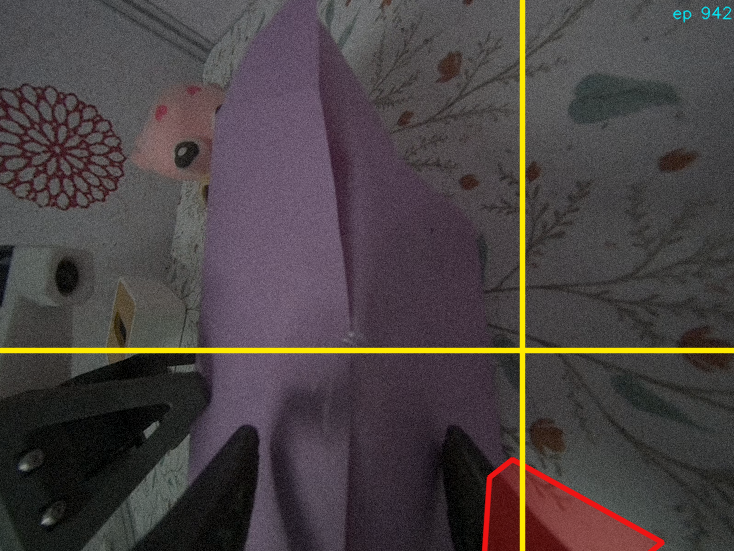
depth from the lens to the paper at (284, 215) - 10.2 centimeters
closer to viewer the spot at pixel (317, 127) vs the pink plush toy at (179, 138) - The spot at pixel (317, 127)
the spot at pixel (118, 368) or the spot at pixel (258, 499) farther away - The spot at pixel (118, 368)
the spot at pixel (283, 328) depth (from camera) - 10.0 centimeters
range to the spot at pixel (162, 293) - 43.3 centimeters
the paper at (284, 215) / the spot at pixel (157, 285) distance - 47.3 centimeters
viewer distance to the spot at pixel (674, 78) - 10.7 centimeters
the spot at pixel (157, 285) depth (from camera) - 46.5 centimeters
